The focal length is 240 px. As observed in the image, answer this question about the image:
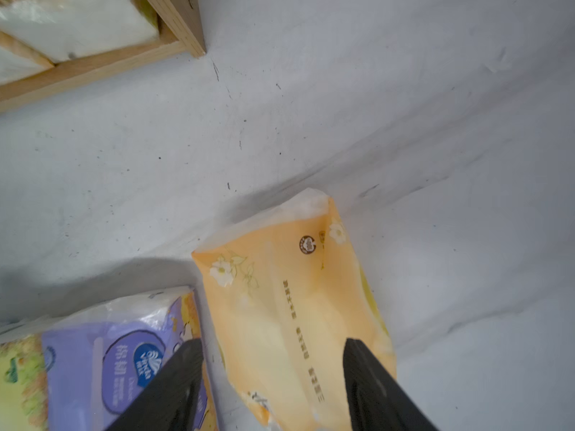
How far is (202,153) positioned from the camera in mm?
191

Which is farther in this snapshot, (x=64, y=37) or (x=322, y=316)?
(x=64, y=37)

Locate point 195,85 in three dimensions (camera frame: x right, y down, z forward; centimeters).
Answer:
(-7.5, -9.8, 19.1)

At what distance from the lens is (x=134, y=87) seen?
0.197 meters

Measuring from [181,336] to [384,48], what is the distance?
0.237 metres

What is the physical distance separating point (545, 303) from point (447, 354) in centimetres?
6.9

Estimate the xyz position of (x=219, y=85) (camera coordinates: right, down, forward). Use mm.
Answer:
(-54, -96, 189)

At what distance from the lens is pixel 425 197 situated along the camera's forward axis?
175mm

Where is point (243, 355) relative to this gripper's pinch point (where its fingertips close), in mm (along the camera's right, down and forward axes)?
(-21, 24, 41)

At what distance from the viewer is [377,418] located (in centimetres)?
6.7

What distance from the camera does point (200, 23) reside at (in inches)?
7.42

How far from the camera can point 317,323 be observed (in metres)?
0.135

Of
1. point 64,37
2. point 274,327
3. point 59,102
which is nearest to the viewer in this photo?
point 274,327

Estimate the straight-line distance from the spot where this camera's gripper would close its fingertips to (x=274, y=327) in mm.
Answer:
41

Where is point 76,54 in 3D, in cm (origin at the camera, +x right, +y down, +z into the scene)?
(-16.7, -11.9, 18.0)

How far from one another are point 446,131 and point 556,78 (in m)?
0.071

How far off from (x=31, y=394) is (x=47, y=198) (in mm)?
147

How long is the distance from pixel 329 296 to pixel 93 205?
21.0cm

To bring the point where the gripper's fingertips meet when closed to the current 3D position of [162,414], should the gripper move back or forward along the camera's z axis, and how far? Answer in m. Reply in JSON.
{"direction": "back", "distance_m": 0.034}

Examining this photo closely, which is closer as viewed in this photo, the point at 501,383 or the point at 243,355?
the point at 243,355

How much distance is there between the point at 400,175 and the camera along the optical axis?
17.7 cm

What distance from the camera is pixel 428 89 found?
17.4 cm

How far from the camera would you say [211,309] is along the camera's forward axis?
14.2cm

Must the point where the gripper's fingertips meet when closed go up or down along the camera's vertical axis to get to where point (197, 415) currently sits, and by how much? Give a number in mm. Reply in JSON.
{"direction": "down", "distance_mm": 81}

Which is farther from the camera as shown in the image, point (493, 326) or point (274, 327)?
point (493, 326)

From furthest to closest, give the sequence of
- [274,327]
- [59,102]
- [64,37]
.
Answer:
[59,102], [64,37], [274,327]

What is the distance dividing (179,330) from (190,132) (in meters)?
0.140
